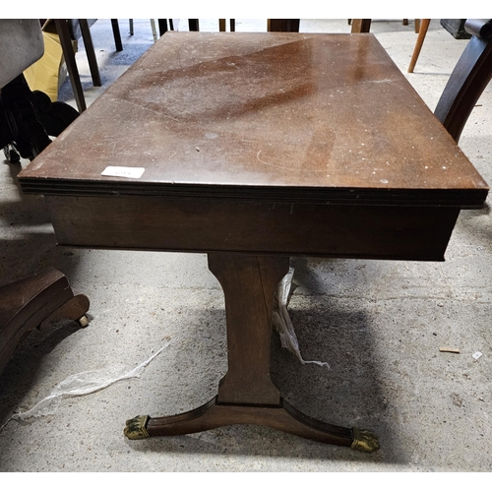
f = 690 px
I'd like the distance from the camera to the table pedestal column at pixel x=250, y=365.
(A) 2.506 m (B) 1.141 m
(B) 1.141 m
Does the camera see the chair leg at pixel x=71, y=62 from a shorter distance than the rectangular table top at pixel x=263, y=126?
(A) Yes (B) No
(B) No
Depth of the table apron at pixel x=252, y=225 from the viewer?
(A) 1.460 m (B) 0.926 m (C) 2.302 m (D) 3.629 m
(B) 0.926 m
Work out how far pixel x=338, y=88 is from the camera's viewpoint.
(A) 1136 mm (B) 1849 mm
(A) 1136 mm
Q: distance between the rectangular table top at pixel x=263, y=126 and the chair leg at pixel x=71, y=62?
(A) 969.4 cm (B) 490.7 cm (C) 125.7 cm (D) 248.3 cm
(C) 125.7 cm
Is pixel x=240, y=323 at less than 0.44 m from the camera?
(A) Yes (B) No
(B) No
